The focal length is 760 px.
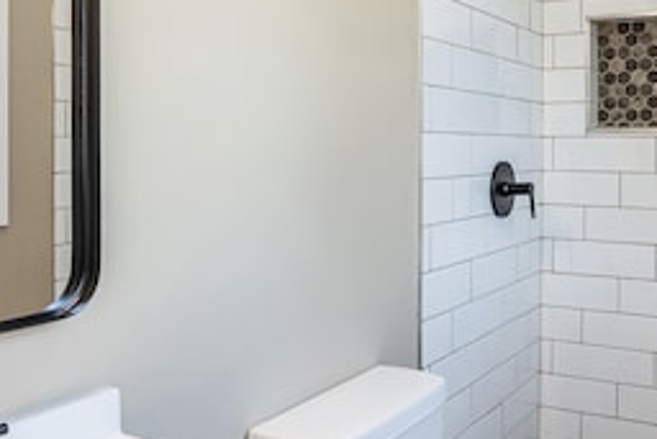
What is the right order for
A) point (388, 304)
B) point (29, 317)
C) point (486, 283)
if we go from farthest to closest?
point (486, 283)
point (388, 304)
point (29, 317)

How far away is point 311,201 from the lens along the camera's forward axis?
1.51m

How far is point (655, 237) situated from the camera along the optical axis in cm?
227

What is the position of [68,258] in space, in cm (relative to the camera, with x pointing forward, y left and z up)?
(109, 34, -5)

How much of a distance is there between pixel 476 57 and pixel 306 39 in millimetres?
728

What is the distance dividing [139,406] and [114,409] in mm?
78

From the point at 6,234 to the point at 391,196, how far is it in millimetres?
891

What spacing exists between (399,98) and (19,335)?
985mm

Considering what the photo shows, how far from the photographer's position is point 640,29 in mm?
2310

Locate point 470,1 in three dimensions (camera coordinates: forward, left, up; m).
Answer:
(2.01, -0.39, 0.60)

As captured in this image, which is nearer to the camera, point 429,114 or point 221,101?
point 221,101

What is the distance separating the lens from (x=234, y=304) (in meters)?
1.34

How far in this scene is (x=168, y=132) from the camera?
1.22m

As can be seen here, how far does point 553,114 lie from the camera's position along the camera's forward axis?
2.43 metres

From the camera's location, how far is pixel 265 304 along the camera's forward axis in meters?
1.41

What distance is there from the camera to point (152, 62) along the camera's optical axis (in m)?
1.18

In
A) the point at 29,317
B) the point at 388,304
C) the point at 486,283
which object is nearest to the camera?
the point at 29,317

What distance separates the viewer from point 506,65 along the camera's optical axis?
2205 mm

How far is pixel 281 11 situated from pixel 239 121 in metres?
0.23

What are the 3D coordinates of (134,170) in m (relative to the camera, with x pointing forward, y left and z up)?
(1.17, 0.27, 0.07)

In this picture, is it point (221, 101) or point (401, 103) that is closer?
point (221, 101)

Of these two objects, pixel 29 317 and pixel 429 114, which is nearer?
pixel 29 317

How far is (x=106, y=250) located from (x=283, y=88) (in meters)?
0.47
